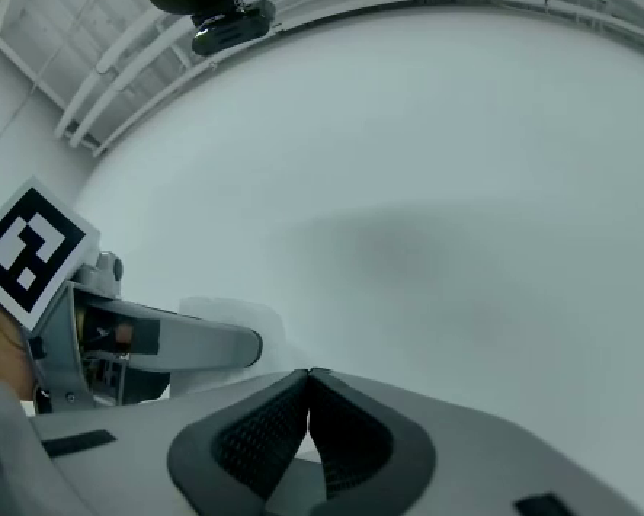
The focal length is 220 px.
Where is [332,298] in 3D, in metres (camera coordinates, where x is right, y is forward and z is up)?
(0.011, 0.229, -0.043)

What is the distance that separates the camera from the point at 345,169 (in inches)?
11.55

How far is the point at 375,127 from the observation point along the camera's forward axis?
312 millimetres

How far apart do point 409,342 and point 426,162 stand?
8.64 inches

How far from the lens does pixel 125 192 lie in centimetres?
60.3

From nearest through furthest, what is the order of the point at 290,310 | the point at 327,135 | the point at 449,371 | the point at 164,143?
1. the point at 449,371
2. the point at 290,310
3. the point at 327,135
4. the point at 164,143

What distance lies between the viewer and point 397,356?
0.617 feet

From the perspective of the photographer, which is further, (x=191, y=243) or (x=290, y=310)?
(x=191, y=243)

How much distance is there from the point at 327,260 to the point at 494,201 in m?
0.205

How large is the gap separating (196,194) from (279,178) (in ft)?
0.665

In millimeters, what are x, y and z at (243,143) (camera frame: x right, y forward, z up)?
(-166, 420, 246)

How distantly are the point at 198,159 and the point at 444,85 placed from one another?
1.829 feet

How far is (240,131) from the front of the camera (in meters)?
0.450

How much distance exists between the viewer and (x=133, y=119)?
1.182m

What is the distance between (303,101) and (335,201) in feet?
1.017

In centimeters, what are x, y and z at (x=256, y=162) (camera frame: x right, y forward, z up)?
(-11.8, 37.0, 17.5)

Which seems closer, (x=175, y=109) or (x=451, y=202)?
(x=451, y=202)

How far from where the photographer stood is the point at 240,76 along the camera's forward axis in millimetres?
662

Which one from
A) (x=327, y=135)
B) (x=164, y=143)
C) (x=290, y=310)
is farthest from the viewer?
(x=164, y=143)

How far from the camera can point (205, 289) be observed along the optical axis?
0.292 metres

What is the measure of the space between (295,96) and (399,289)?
48.6 centimetres

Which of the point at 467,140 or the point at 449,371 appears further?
the point at 467,140

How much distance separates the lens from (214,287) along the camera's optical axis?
288 millimetres
